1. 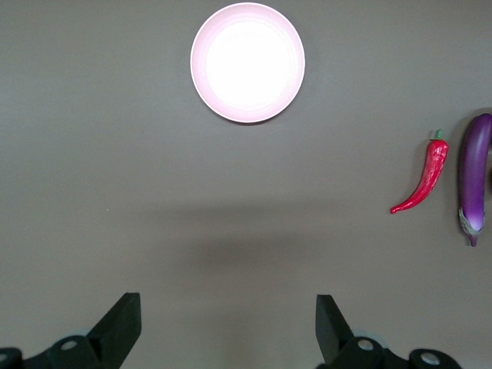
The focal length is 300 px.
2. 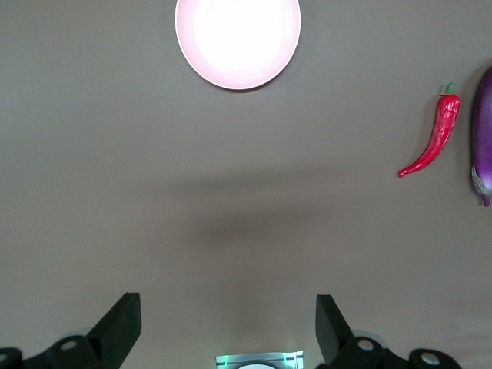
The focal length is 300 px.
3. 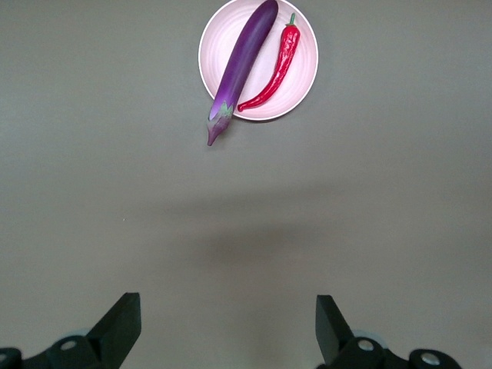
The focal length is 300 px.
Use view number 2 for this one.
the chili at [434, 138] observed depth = 0.523 metres
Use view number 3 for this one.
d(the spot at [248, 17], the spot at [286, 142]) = 0.218 metres
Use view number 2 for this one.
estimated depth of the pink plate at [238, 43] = 0.488 metres
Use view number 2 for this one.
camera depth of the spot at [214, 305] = 0.625 metres
